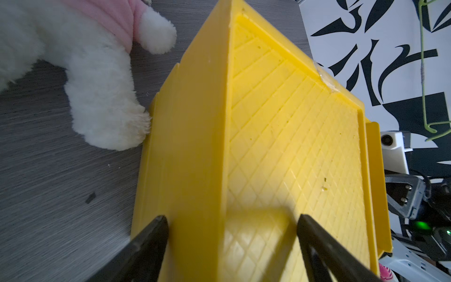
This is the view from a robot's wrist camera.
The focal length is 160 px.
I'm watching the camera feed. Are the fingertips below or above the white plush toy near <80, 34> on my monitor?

Below.

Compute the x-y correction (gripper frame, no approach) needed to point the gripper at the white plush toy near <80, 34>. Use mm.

Left by 152 mm / up by 101 mm.

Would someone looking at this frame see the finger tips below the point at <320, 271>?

No.

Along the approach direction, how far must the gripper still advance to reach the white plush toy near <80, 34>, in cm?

12.4 cm.

